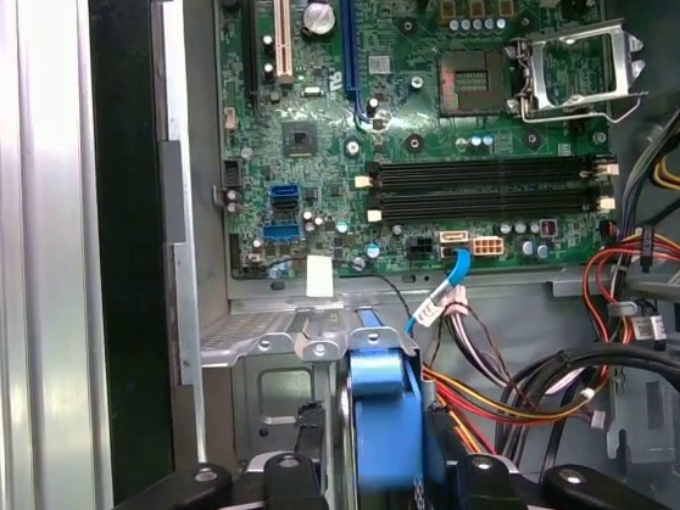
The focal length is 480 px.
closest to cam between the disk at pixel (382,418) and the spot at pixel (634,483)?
The disk at pixel (382,418).
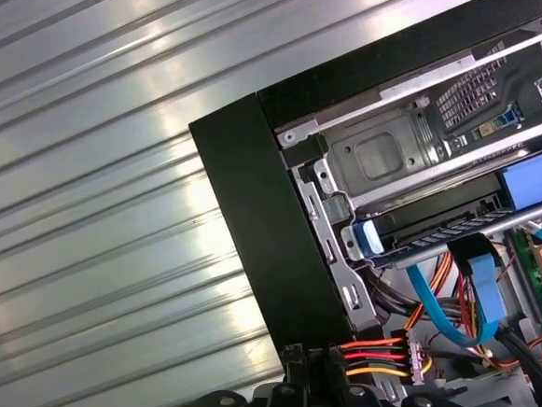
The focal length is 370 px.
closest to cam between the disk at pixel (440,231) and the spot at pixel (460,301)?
The disk at pixel (440,231).
